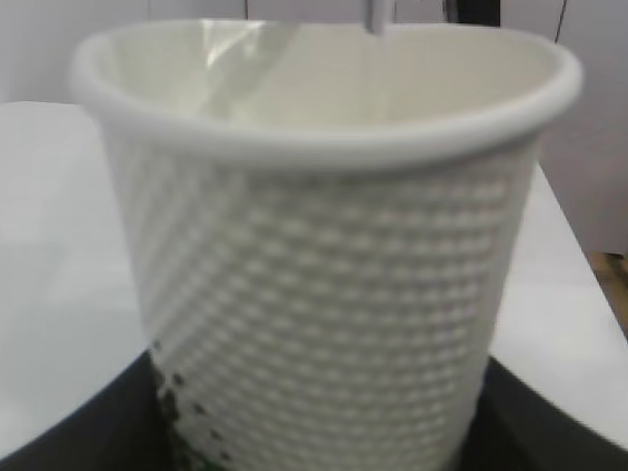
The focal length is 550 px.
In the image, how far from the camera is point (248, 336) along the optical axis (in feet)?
0.22

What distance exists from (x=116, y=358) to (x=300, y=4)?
134.6 centimetres

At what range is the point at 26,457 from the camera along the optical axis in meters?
0.07

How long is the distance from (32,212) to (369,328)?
40.6 centimetres

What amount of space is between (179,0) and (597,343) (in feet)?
3.25

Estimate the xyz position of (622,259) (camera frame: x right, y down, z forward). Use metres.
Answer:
(0.957, 0.073, 1.729)

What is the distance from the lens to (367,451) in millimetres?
76

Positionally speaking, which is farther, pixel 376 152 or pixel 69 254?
pixel 69 254

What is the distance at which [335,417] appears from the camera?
0.07m

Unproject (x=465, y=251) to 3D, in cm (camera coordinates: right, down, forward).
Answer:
(1.8, 0.2, 6.4)

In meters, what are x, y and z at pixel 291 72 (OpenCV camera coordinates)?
(-0.005, -0.034, 0.115)

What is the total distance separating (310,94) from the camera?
117 mm

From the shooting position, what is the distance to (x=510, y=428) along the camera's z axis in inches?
3.18

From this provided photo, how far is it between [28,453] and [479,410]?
0.07 meters

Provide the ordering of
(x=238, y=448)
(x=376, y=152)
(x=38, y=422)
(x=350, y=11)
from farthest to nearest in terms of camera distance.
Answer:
(x=350, y=11), (x=38, y=422), (x=238, y=448), (x=376, y=152)

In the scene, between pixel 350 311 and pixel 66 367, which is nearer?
pixel 350 311

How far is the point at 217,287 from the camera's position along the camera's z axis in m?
0.06

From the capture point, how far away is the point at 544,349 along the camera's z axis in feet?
0.97

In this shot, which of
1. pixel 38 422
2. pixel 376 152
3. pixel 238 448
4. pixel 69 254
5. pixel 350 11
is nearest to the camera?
pixel 376 152

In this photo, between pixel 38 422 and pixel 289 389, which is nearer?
pixel 289 389

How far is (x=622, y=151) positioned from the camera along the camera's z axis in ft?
4.97

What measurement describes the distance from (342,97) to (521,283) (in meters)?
0.27

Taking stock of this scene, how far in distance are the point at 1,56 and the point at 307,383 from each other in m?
0.69
